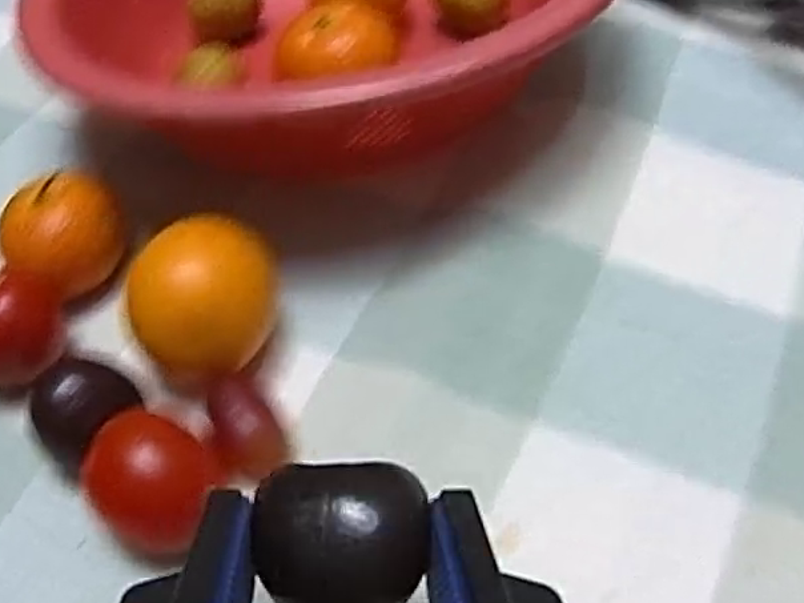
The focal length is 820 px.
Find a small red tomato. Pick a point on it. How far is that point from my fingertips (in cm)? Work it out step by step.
Where the fingertips would meet: at (343, 534), depth ≈ 12.9 cm
Small red tomato: at (152, 475), depth ≈ 16.4 cm
Forward = object depth - fingertip depth = 16.4 - 12.9 = 3.5 cm
Right of the fingertips ≈ -3.9 cm
Down from the fingertips ≈ -0.2 cm
Distance = √(forward² + right² + down²) = √(3.5² + (-3.9)² + (-0.2)²) = 5.2 cm
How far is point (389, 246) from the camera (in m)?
0.223
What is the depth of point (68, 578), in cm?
17.8
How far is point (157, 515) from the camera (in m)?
0.163
